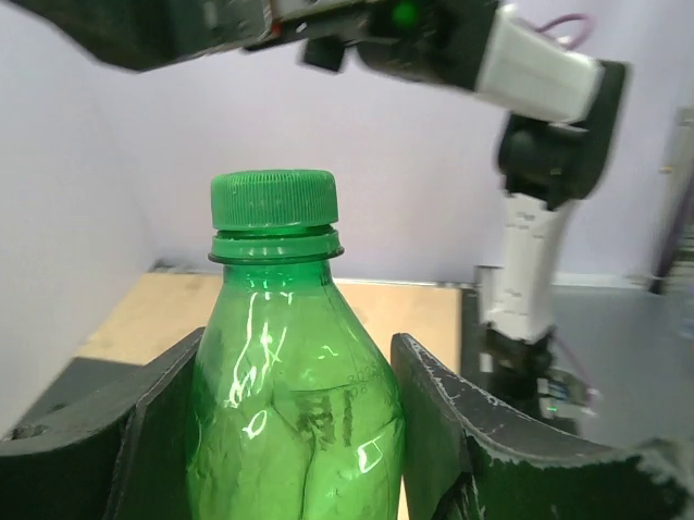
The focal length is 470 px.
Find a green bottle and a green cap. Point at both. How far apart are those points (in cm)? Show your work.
Green bottle: pixel (296, 416), depth ≈ 9.7 cm
Green cap: pixel (274, 206), depth ≈ 10.3 cm
Gap across the image ≈ 4.4 cm
Depth gap = 10.3 − 9.7 = 0.6 cm
Straight-line distance = √(gap across the image² + depth gap²) = √(4.4² + 0.6²) = 4.4 cm
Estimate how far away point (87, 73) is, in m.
0.861
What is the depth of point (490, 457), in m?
0.061
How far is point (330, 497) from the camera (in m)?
0.097
